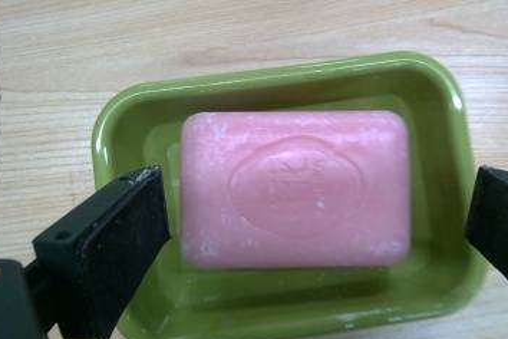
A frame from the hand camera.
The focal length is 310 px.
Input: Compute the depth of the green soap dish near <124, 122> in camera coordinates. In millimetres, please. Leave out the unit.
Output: 111
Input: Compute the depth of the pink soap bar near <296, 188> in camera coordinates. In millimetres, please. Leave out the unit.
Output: 100
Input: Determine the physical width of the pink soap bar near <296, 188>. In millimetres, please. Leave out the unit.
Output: 51
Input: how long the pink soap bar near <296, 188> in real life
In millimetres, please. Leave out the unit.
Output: 75
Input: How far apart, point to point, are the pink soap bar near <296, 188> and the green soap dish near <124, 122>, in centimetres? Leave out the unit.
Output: 6.6
